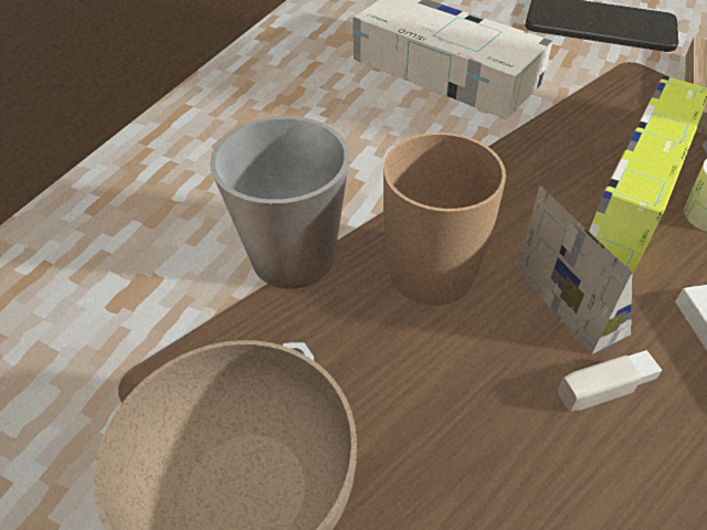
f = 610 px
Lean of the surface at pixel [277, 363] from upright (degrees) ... 7°
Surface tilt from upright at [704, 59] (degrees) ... 90°
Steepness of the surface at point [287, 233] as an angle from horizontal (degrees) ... 82°
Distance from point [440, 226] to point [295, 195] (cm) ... 12cm
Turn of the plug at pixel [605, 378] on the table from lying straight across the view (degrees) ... 18°
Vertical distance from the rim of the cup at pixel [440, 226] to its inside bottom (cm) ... 8cm
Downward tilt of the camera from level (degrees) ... 48°
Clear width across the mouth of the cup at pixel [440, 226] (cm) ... 6cm
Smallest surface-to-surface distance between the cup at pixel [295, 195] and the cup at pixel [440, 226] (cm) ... 2cm
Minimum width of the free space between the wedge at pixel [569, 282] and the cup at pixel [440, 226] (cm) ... 2cm
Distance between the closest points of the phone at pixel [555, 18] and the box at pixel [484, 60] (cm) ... 8cm
